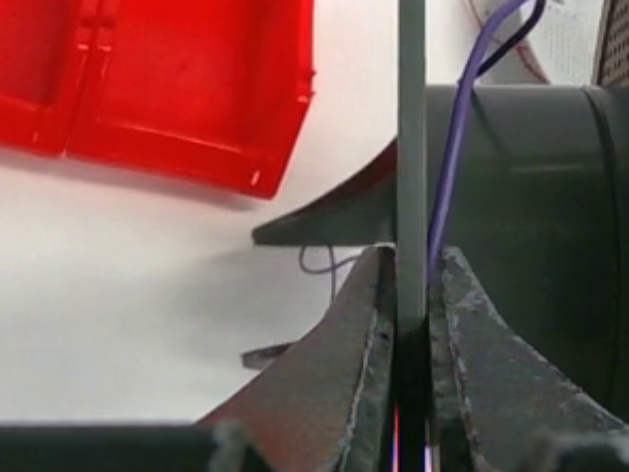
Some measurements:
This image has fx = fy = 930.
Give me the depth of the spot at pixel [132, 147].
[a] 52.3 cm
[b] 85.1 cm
[a]
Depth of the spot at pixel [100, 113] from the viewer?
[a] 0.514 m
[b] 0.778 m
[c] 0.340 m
[a]
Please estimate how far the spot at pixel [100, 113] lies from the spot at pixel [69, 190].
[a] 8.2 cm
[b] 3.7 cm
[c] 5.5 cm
[c]
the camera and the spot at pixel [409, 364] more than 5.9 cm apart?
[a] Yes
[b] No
[a]
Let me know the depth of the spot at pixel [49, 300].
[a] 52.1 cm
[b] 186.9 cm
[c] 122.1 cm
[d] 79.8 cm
[a]
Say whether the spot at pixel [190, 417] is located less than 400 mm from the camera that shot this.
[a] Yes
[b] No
[b]
